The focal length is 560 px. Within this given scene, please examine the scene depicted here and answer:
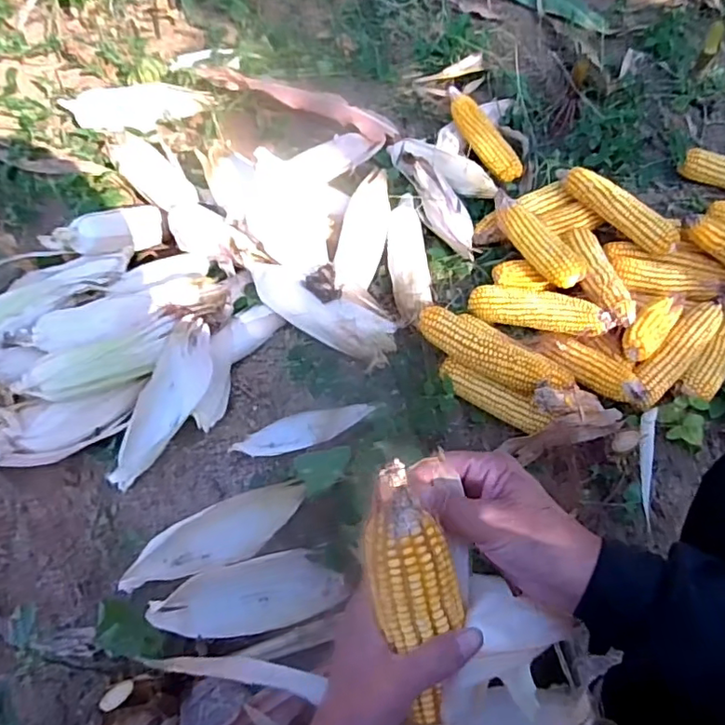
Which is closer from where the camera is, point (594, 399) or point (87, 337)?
point (594, 399)

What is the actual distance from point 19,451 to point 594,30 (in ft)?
4.141

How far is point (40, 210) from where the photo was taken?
3.336 feet

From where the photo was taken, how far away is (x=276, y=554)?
708 millimetres

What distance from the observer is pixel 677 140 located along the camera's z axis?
3.096 feet

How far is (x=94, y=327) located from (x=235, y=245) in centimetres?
21.0

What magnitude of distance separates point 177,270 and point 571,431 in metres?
0.600

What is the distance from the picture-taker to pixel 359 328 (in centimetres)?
77.8

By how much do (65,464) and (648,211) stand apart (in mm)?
873

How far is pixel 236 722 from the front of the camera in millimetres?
569

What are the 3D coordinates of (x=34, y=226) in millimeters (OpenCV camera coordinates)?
(-506, -215, 998)

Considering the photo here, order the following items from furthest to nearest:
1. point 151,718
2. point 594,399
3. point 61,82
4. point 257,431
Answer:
point 61,82 > point 257,431 > point 594,399 > point 151,718

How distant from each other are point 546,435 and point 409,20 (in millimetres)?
949

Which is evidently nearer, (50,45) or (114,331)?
(114,331)

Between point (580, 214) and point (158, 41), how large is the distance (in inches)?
34.72

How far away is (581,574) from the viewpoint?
0.310 metres

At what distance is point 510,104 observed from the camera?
38.84 inches

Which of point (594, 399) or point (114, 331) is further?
point (114, 331)

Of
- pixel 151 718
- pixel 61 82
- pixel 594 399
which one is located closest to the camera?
pixel 151 718

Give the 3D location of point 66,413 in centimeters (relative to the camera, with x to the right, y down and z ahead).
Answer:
(-35.8, 6.5, 77.3)

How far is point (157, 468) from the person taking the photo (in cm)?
78.4

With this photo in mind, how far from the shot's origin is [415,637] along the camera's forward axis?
32.2cm

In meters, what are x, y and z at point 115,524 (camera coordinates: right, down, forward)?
(-0.295, 0.201, 0.755)
